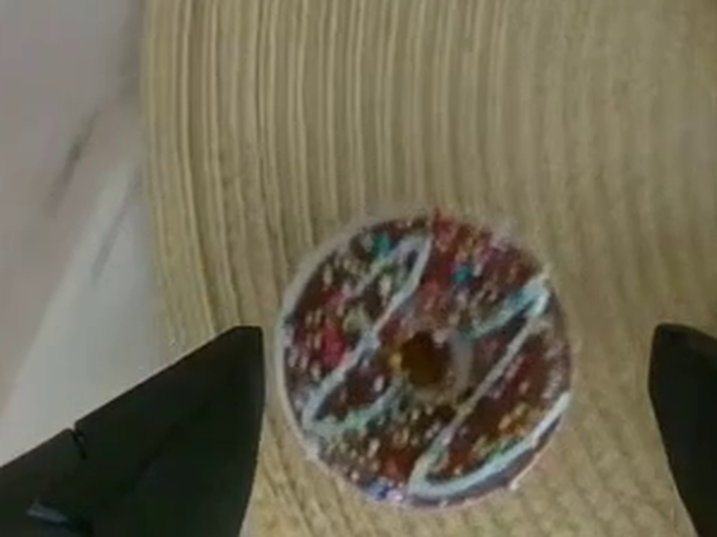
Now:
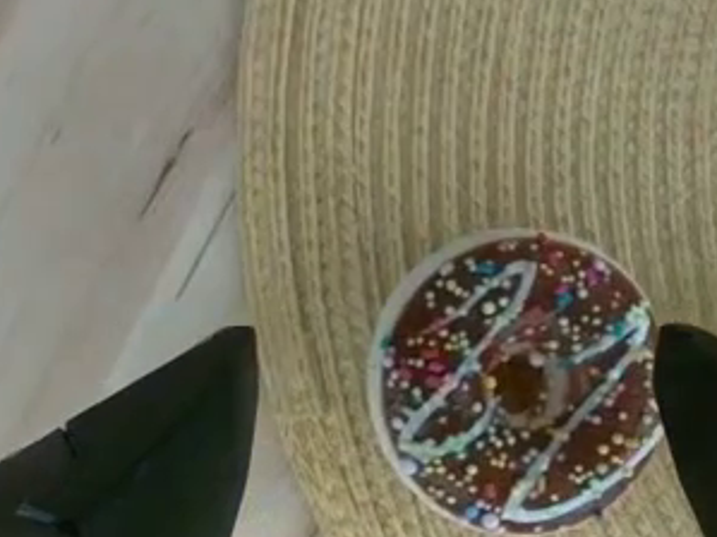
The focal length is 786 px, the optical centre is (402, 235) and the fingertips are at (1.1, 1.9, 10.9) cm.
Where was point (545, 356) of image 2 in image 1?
[446, 331]
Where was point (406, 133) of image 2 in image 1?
[311, 113]
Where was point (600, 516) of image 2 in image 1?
[508, 488]
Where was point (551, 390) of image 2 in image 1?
[457, 365]
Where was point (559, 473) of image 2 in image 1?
[463, 446]
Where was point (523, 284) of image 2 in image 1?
[418, 260]
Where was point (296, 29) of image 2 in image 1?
[196, 20]
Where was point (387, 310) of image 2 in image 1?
[290, 290]
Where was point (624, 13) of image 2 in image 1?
out of view
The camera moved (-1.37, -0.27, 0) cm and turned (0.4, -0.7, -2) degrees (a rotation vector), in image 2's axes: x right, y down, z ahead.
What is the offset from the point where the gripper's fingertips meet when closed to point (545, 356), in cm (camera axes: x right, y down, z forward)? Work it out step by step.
In image 1: (446, 331)
Lens distortion: small
Corrected for the turn = (446, 331) rotated by (-0.4, 0.7, 2) degrees = (452, 338)
Disparity in x = 452 - 545 = -93 px
Pixels from centre = 452 - 402 = 50 px
Depth = (focal length * move right - pixels from centre * move ahead) / disparity = (786 * (-1.37) - 50 * 0) / (-93) = (-1076.82 - 0) / (-93) = -1076.82 / (-93) = 11.6 cm
Right of the camera = (x - centre x) * depth / focal length = (545 - 402) * 11.6 / 786 = 2.1 cm
Down from the camera = (y - centre y) * depth / focal length = (356 - 235) * 11.6 / 786 = 1.8 cm
Offset = (right, down, depth) - fingertips = (2.1, 1.8, 11.6) - (1.1, 1.9, 10.9) = (1.0, -0.1, 0.7) cm
Is that point where the fingertips would close? maybe
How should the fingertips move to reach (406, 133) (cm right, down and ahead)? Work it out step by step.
In image 1: (311, 113)
Lens distortion: small
Corrected for the turn = (311, 113) rotated by (-0.4, 0.7, 2) degrees = (325, 116)
Disparity in x = 325 - 406 = -81 px
Pixels from centre = 325 - 402 = -77 px
Depth = (focal length * move right - pixels from centre * move ahead) / disparity = (786 * (-1.37) - (-77) * 0) / (-81) = (-1076.82 - 0) / (-81) = -1076.82 / (-81) = 13.3 cm
Right of the camera = (x - centre x) * depth / focal length = (406 - 402) * 13.3 / 786 = 0.1 cm
Down from the camera = (y - centre y) * depth / focal length = (133 - 235) * 13.3 / 786 = -1.7 cm
Offset = (right, down, depth) - fingertips = (0.1, -1.7, 13.3) - (1.1, 1.9, 10.9) = (-1.0, -3.6, 2.4) cm
Is that point where the fingertips would close? no
